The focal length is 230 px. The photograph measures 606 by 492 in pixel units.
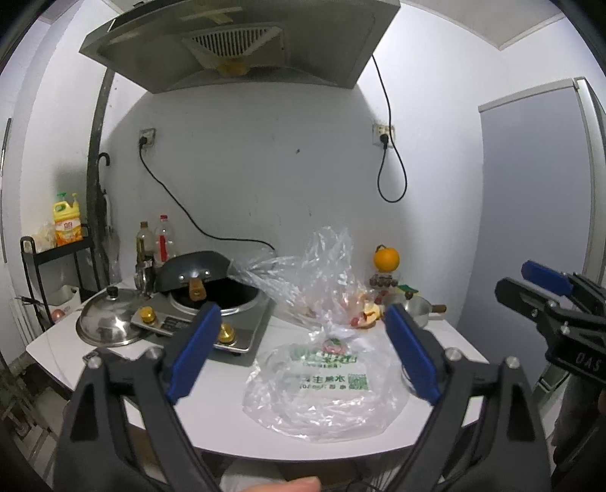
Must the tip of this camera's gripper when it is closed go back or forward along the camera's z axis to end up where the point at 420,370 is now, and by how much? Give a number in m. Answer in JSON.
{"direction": "back", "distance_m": 0.058}

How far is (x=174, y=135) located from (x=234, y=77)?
34.8 cm

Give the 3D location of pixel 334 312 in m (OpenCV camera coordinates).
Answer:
(0.088, 0.181, 0.600)

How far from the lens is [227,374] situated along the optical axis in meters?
0.420

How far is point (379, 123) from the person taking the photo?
0.798m

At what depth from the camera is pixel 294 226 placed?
871mm

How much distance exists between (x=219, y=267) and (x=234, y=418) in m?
0.440

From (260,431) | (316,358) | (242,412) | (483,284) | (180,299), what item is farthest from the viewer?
(483,284)

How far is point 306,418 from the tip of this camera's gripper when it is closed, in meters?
0.328

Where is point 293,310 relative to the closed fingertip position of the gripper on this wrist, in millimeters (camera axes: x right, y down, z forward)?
(-22, 153, 514)

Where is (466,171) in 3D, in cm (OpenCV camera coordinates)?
(76.0, -33.8, 83.3)

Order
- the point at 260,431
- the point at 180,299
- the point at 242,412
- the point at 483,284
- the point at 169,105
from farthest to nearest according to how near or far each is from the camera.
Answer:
the point at 169,105 > the point at 483,284 > the point at 180,299 > the point at 242,412 > the point at 260,431

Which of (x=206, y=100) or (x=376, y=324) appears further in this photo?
(x=206, y=100)

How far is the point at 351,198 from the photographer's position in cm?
85.4

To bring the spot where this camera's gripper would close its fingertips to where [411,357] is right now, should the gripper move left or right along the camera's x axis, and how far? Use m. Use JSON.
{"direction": "right", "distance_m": 0.047}

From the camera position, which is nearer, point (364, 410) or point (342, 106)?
point (364, 410)

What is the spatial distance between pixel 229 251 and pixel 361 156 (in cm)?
63.2

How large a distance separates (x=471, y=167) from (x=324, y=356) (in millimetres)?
1027

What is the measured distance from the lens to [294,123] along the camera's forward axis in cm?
79.6

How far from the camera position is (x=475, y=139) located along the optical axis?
0.802 meters

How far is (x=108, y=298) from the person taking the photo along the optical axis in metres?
0.500

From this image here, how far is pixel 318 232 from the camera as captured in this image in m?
0.692

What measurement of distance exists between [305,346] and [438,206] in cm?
79.1

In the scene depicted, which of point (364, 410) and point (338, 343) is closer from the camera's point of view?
point (364, 410)

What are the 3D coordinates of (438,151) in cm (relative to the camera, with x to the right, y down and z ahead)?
(59.4, -40.1, 81.9)

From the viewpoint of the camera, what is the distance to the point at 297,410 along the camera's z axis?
338mm

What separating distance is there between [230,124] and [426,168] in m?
0.812
